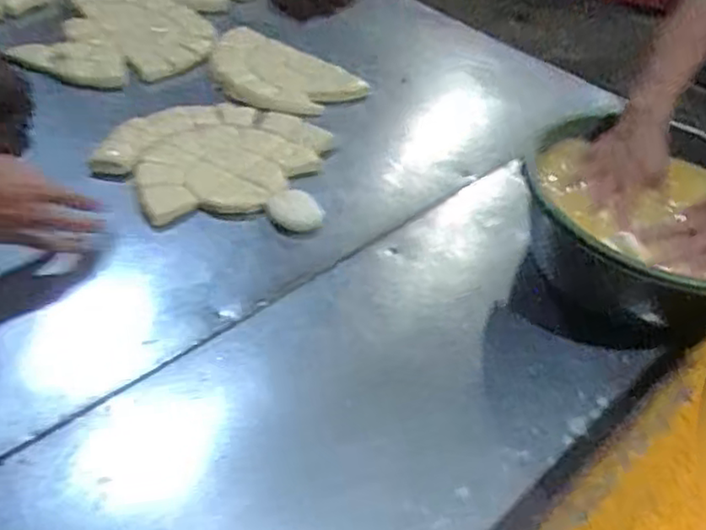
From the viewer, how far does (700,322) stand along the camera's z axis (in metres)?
0.66

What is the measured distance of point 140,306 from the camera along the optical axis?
0.66 m

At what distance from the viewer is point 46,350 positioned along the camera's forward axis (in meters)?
0.61

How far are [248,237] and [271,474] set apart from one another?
0.953 ft

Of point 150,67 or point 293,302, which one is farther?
point 150,67

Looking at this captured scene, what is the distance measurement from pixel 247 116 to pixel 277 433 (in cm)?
48.3

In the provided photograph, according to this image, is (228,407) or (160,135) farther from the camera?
(160,135)

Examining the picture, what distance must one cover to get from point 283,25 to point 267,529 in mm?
960

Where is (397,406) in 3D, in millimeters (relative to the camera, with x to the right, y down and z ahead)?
(42, 134, 620)

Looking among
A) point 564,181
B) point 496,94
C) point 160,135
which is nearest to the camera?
point 564,181

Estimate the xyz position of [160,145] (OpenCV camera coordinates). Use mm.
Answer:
(-246, -153, 835)

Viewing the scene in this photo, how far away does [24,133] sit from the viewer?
825mm

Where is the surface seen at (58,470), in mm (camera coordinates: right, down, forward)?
(-240, 167, 532)

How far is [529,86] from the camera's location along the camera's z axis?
1.39 metres

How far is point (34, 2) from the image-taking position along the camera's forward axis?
1.10m

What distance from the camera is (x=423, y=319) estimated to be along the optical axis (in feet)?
2.31

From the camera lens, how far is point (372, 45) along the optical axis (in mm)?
1278

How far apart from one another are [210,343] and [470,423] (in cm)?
26.1

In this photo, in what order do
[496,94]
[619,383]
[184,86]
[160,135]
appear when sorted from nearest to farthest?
1. [619,383]
2. [160,135]
3. [184,86]
4. [496,94]

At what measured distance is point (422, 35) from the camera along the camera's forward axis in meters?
1.30

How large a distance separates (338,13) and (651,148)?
2.270 feet

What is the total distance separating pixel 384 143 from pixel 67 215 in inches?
17.42

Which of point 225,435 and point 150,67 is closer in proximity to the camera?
point 225,435
